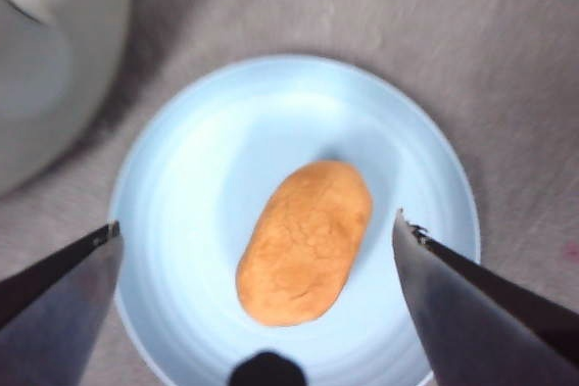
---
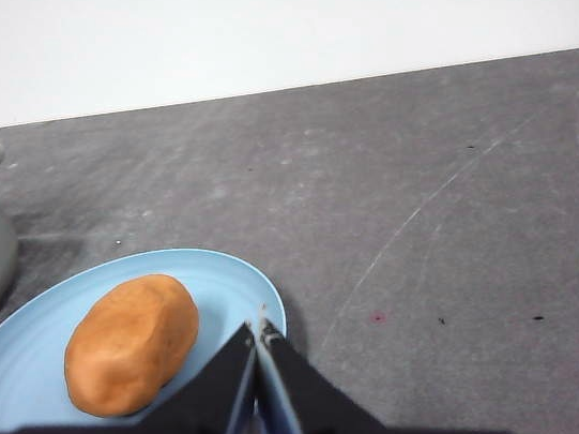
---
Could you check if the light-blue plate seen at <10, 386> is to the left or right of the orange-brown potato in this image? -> left
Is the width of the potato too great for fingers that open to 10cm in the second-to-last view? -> Nope.
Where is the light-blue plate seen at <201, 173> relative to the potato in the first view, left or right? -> left
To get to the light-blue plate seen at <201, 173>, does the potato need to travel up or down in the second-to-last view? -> up
